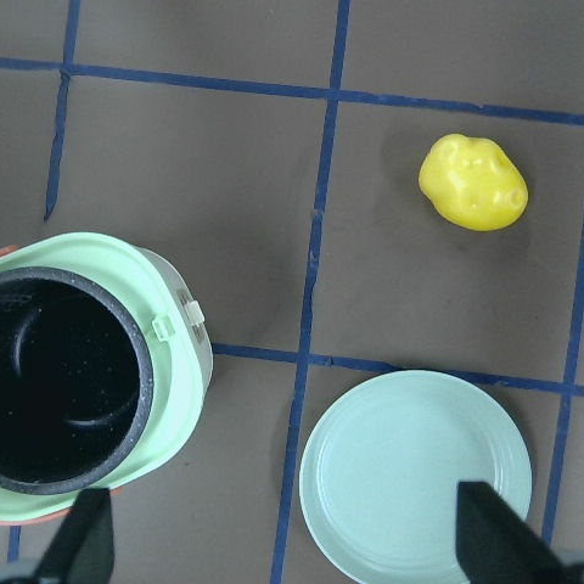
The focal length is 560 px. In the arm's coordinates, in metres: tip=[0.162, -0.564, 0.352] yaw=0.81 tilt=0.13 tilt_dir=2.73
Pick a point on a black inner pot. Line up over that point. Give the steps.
Black inner pot: at (37, 378)
Going straight down, the gripper lands at: (271, 365)
Gap right in the image ≈ -0.190 m
Gap up in the image ≈ 0.000 m
Image right, in the arm's axes = (cos(yaw), sin(yaw)) = (cos(0.81), sin(0.81)) = (0.689, 0.724)
Image up, in the arm's axes = (-sin(yaw), cos(yaw)) = (-0.724, 0.689)
Move = gap right · image right + gap up · image up = -0.190 · (0.689, 0.724) + 0.000 · (-0.724, 0.689) = (-0.131, -0.138) m
New position = tip + move = (0.162, -0.564) + (-0.131, -0.138) = (0.031, -0.702) m
Distance to move = √((-0.131)² + (-0.138)²) = 0.190 m
Lined up before moving (within 0.02 m)? 0.190 ≥ 0.02, so no
